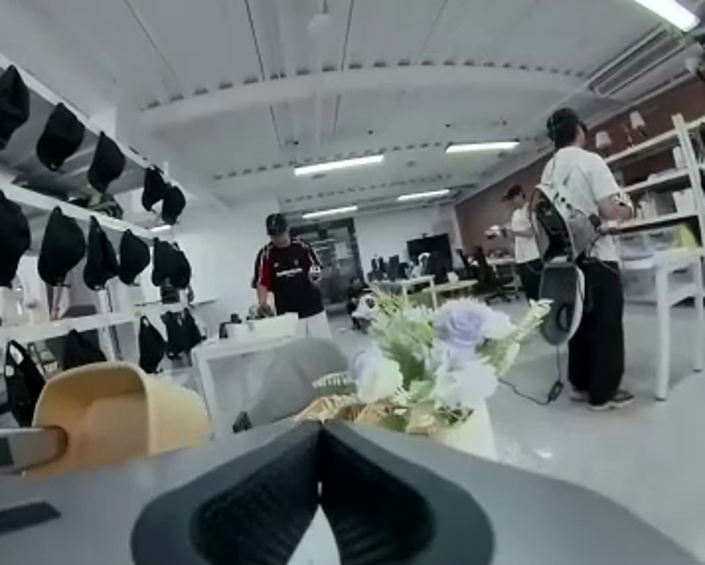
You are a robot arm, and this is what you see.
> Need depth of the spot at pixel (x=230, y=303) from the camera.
The estimated depth of the spot at pixel (x=230, y=303) from the camera is 4.79 m.
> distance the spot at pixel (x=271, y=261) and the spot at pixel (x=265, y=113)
The 3D distance between the spot at pixel (x=271, y=261) and the spot at pixel (x=265, y=113) comes to 1.68 m.
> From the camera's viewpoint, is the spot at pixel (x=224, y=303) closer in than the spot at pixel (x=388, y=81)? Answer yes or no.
No
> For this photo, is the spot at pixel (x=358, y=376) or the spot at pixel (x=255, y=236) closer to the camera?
Of the spot at pixel (x=358, y=376) and the spot at pixel (x=255, y=236), the shallower in depth is the spot at pixel (x=358, y=376).
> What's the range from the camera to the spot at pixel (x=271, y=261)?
The estimated depth of the spot at pixel (x=271, y=261) from the camera is 2.46 m.
